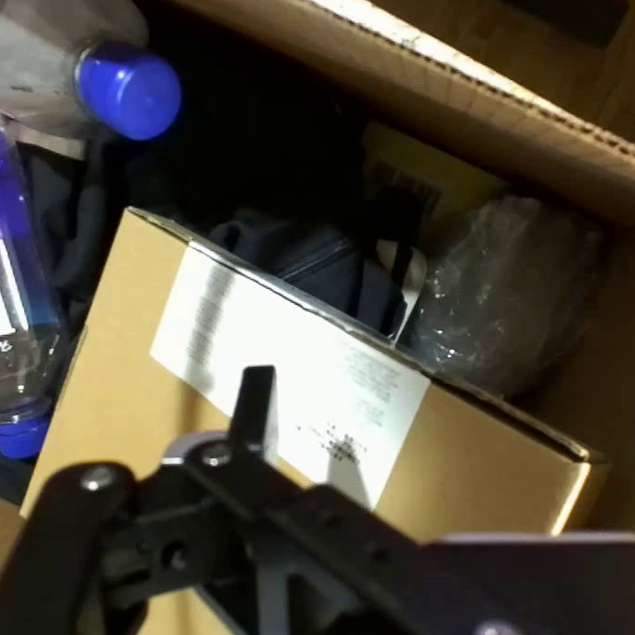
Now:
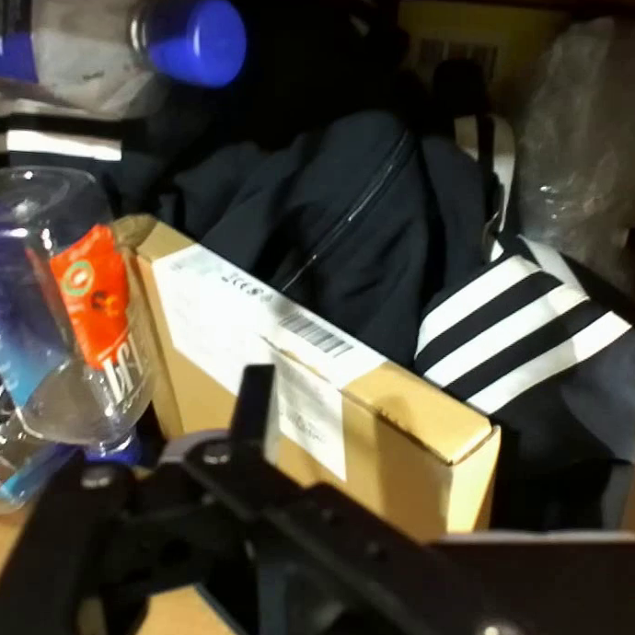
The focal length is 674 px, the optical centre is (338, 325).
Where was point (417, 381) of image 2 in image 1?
hidden
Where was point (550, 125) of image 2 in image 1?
[457, 277]
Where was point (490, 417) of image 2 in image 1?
hidden
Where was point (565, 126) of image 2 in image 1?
[470, 282]
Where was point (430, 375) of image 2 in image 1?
hidden
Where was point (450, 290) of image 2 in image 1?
hidden
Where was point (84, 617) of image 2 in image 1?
on the gripper
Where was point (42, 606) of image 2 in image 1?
on the gripper
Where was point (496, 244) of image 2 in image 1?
hidden
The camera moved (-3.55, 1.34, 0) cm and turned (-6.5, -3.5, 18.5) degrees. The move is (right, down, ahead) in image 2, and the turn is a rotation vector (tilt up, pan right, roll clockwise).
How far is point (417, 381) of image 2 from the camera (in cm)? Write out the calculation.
Match in image 1: hidden, so can't triangulate
Depth ≈ 23.6 cm
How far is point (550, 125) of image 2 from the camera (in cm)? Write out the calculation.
Match in image 1: (457, 277)
Lens distortion: small
Corrected for the turn = (457, 277) rotated by (6.5, 3.5, -18.5) degrees = (467, 156)
Parallax in x = 467 − 550 = -83 px
Pixels from centre = 467 − 338 = 129 px
Depth = (focal length × move right − pixels from centre × move ahead) / parallax = (674 × (-3.55) − 129 × 0) / (-83) = (-2392.7 − 0) / (-83) = -2392.7 / (-83) = 28.8 cm
